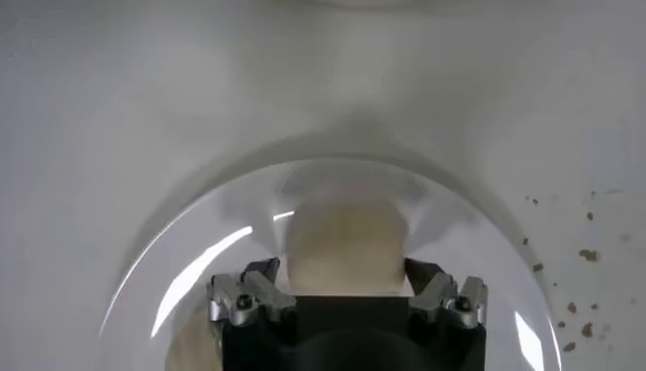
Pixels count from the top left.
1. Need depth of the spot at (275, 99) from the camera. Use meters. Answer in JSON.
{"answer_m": 0.244}
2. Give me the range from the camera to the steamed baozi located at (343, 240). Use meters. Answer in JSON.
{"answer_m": 0.235}
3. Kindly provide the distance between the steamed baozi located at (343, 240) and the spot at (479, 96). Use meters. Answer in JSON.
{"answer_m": 0.148}
